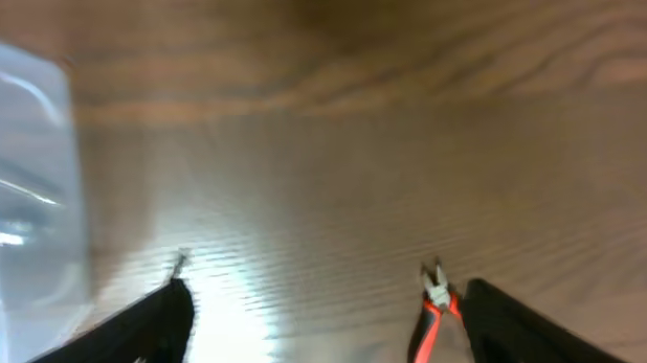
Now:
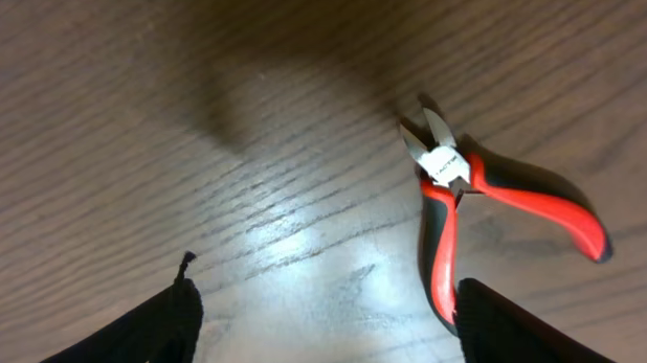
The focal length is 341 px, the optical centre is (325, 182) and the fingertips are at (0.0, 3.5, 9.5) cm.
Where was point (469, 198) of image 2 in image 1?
[445, 315]
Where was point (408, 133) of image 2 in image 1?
[426, 274]
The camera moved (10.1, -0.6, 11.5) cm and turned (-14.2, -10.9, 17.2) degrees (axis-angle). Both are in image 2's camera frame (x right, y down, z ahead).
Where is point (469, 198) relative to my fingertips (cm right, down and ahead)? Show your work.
Same point in image 1: (445, 315)
Lens distortion: small
Without the rotation = (445, 315) rotated by (14.2, 10.9, -17.2) degrees = (539, 181)
Parallax in x = 539 - 469 = 70 px
Pixels from centre = 539 - 325 = 214 px
Depth = (focal length × move right - pixels from centre × move ahead) / parallax = (341 × 10.1 - 214 × 11.5) / 70 = (3444.1 - 2461) / 70 = 983.1 / 70 = 14.0 cm
Right of the camera = (x - centre x) × depth / focal length = (469 - 325) × 14.0 / 341 = 5.9 cm
Down from the camera = (y - centre y) × depth / focal length = (198 - 182) × 14.0 / 341 = 0.7 cm
From the fingertips = (right, down, depth) - fingertips = (5.9, 0.7, 14.0) - (0.0, 3.5, 9.5) = (5.9, -2.8, 4.5) cm
Between the fingers? no
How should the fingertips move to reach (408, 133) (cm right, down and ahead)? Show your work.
Same point in image 1: (426, 274)
Lens distortion: small
Without the rotation = (426, 274) rotated by (14.2, 10.9, -17.2) degrees = (509, 147)
Parallax in x = 509 - 408 = 101 px
Pixels from centre = 509 - 325 = 184 px
Depth = (focal length × move right - pixels from centre × move ahead) / parallax = (341 × 10.1 - 184 × 11.5) / 101 = (3444.1 - 2116) / 101 = 1328.1 / 101 = 13.1 cm
Right of the camera = (x - centre x) × depth / focal length = (408 - 325) × 13.1 / 341 = 3.2 cm
Down from the camera = (y - centre y) × depth / focal length = (133 - 182) × 13.1 / 341 = -1.9 cm
From the fingertips = (right, down, depth) - fingertips = (3.2, -1.9, 13.1) - (0.0, 3.5, 9.5) = (3.2, -5.4, 3.6) cm
Between the fingers? no
